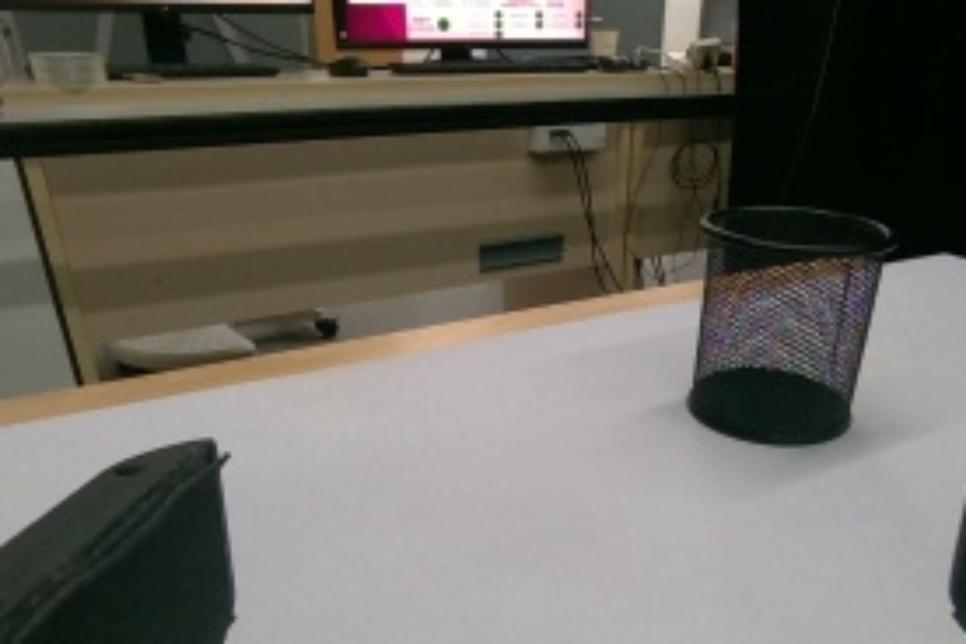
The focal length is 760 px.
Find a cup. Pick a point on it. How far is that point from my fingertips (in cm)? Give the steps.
Where the fingertips would meet: pixel (574, 470), depth ≈ 11.4 cm
Cup: pixel (792, 253), depth ≈ 32.7 cm
Forward = object depth - fingertip depth = 32.7 - 11.4 = 21.3 cm
Right of the fingertips ≈ 11.2 cm
Down from the fingertips ≈ -7.9 cm
Distance = √(forward² + right² + down²) = √(21.3² + 11.2² + (-7.9)²) = 25.3 cm
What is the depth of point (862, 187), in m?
1.538
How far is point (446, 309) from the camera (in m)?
2.075
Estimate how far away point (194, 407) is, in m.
0.408
